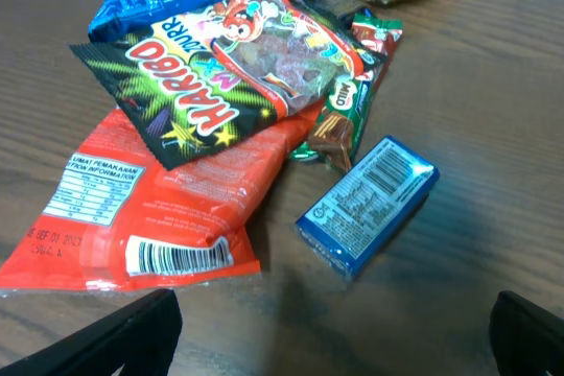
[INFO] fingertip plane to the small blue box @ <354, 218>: 7.6 cm.
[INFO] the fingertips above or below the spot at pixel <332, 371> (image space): Above.
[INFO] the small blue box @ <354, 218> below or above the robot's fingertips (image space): Above.
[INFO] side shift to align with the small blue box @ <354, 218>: 1.2 cm to the right.
